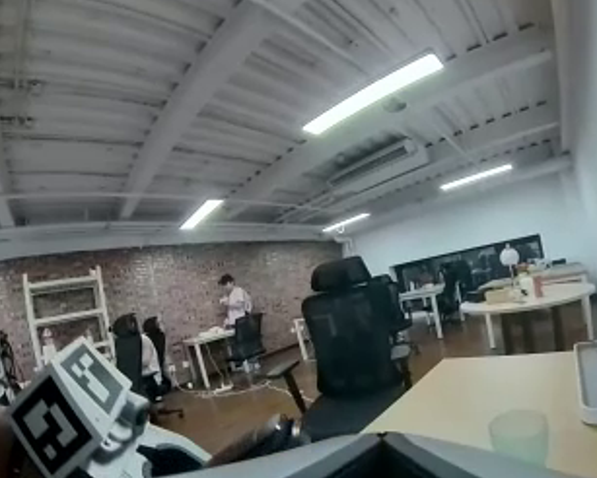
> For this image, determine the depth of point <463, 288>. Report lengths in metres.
4.20 m.
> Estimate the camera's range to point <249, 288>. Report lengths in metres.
5.69 m.
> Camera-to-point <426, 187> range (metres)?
4.74 m.
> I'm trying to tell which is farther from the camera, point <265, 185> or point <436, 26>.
Point <265, 185>.
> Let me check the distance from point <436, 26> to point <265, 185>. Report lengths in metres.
2.96 m.
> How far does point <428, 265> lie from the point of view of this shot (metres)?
4.55 m.
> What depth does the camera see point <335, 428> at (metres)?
1.09 m.
